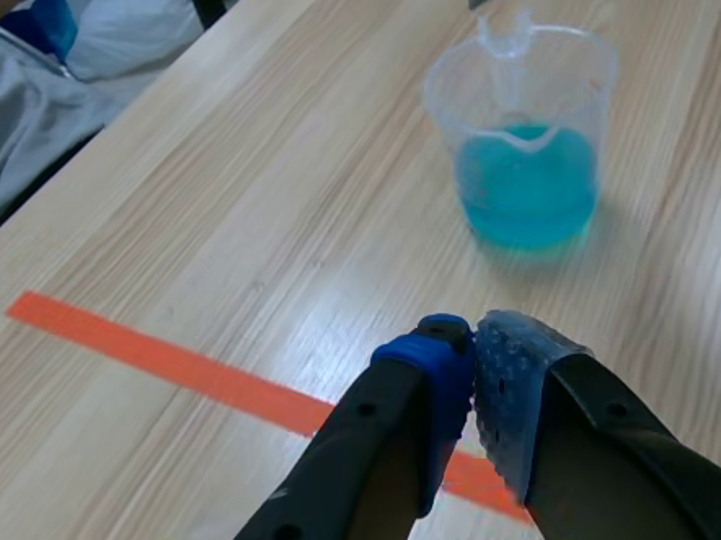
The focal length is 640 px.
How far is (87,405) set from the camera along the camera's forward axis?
1.146 ft

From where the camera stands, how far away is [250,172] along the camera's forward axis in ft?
1.47

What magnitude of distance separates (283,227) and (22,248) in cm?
17.9

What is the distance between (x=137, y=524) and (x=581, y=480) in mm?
265

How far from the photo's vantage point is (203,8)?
149.0 cm

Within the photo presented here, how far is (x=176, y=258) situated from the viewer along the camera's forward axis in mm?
407

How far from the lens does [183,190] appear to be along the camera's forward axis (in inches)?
17.68

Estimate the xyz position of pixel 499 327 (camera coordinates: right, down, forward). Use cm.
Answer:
(2.6, 1.1, 11.7)

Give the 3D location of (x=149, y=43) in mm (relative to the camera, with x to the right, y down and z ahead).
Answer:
(-665, -718, 2157)

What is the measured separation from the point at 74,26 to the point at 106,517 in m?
2.31

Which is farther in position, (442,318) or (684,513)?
(442,318)

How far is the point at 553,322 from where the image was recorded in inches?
12.61

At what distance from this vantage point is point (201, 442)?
1.047 ft

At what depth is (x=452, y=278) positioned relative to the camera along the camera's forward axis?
353 millimetres

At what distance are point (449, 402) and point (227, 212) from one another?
335 millimetres

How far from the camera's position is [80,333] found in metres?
0.38

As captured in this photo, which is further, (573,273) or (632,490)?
(573,273)

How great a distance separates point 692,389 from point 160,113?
0.42 metres

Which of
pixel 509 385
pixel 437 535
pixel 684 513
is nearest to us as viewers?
pixel 684 513

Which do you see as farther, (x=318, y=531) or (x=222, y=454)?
(x=222, y=454)

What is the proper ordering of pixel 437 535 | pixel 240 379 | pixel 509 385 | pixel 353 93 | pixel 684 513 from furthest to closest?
1. pixel 353 93
2. pixel 240 379
3. pixel 437 535
4. pixel 509 385
5. pixel 684 513

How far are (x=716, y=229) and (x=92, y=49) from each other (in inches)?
86.73

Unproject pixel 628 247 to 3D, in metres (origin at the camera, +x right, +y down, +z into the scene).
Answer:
(0.147, -0.013, 0.340)
